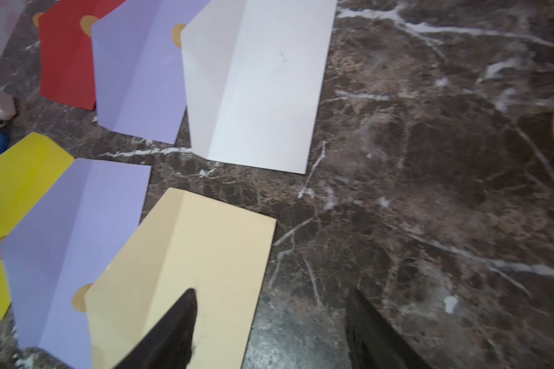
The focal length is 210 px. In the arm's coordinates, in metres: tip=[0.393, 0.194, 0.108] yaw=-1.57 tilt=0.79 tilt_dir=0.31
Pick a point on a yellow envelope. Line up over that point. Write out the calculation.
Yellow envelope: at (199, 245)
Where the gripper would land: (303, 275)
Gap right in the image: about -0.105 m
Gap up in the image: about 0.022 m
Image right, in the arm's axes = (cos(yaw), sin(yaw)) = (cos(-1.57), sin(-1.57)) = (0.001, -1.000)
Image up, in the arm's axes = (-sin(yaw), cos(yaw)) = (1.000, 0.001)
Move = gap right * image right + gap up * image up = -0.105 * (0.001, -1.000) + 0.022 * (1.000, 0.001) = (0.022, 0.105) m
Goal = tip + move = (0.393, 0.194) + (0.022, 0.105) = (0.415, 0.299) m
Distance to move = sqrt(0.022^2 + 0.105^2) = 0.107 m
Lined up to begin with (within 0.02 m)? 0.107 >= 0.02, so no
